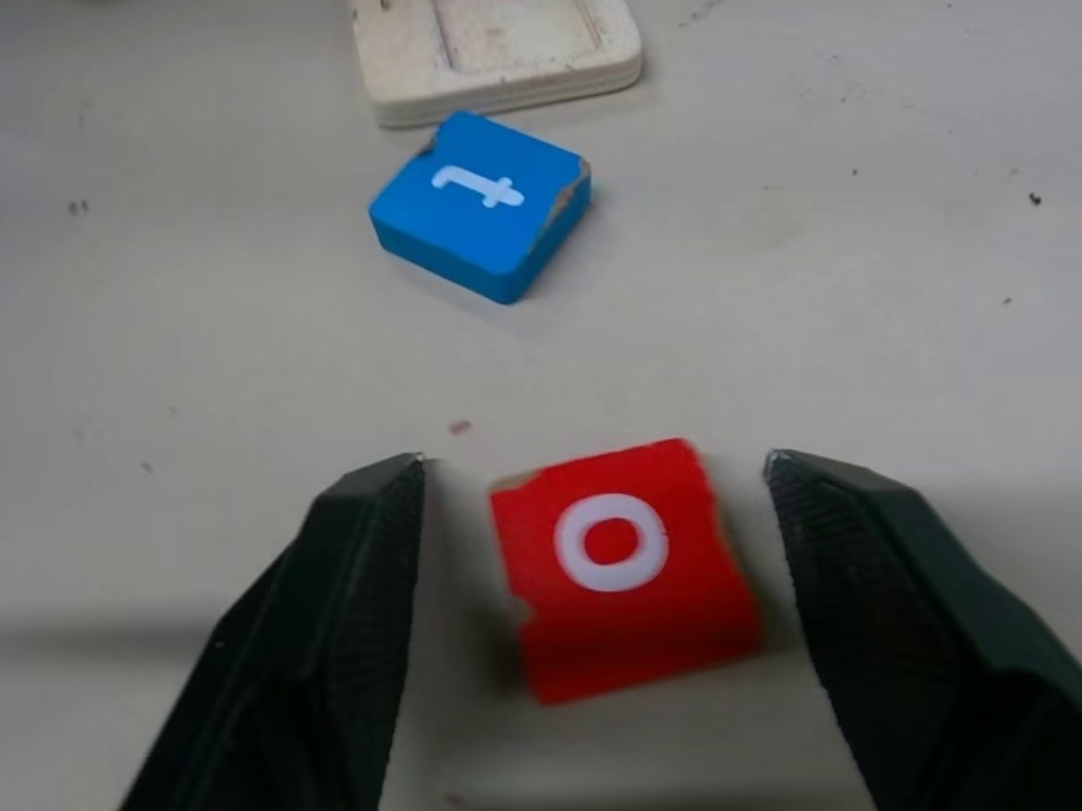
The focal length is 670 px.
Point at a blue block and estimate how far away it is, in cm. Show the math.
Pixel: (491, 198)
Opposite edges: (405, 166), (562, 241)
Span in the image = √((562 - 405)² + (241 - 166)²) = 174 px
Physical span ≈ 3.2 cm
Distance from the camera = focal length × physical span / span in the image = 670 × 3.2 / 174 = 12.3 cm
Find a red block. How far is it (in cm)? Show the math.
Pixel: (614, 544)
Opposite edges: (597, 457), (651, 680)
Span in the image = √((651 - 597)² + (680 - 457)²) = 229 px
Physical span ≈ 3.2 cm
Distance from the camera = focal length × physical span / span in the image = 670 × 3.2 / 229 = 9.4 cm
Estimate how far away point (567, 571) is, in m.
0.091
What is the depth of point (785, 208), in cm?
12.6
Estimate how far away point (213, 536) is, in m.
0.094
